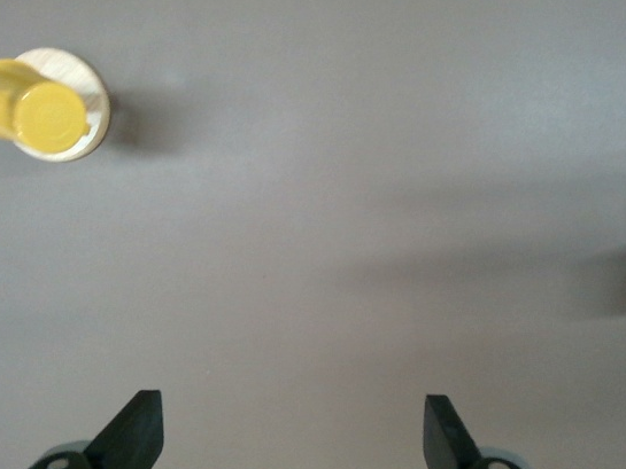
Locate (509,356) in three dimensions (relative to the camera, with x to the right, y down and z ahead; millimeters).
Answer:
(264, 164, 585)

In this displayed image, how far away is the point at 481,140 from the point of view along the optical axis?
54.7cm

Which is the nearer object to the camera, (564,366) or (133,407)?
(133,407)

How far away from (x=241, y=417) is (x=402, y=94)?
18.74 inches

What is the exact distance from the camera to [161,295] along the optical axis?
58.4 cm

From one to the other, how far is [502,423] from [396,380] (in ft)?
0.536

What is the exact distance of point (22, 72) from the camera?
41.9 centimetres

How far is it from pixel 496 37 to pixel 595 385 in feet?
1.563

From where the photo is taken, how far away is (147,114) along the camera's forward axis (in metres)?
0.552

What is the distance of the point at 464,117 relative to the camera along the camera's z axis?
0.544 metres

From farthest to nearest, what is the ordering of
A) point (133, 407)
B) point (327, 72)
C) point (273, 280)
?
1. point (273, 280)
2. point (327, 72)
3. point (133, 407)

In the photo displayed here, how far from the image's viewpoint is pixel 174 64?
544mm

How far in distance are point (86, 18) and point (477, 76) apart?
470 millimetres

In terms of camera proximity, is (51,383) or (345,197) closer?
(345,197)

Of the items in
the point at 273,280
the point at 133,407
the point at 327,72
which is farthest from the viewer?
the point at 273,280

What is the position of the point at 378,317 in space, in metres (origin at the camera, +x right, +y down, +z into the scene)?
(0.086, 0.109, 0.582)

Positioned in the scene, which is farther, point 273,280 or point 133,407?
point 273,280

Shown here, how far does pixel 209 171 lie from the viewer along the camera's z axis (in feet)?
1.837

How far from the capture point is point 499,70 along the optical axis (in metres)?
0.535

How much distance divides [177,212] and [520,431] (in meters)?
0.553

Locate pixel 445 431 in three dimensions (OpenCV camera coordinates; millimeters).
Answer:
(37, 56, 122)

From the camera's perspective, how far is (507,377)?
590 millimetres

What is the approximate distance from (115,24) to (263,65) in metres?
0.182
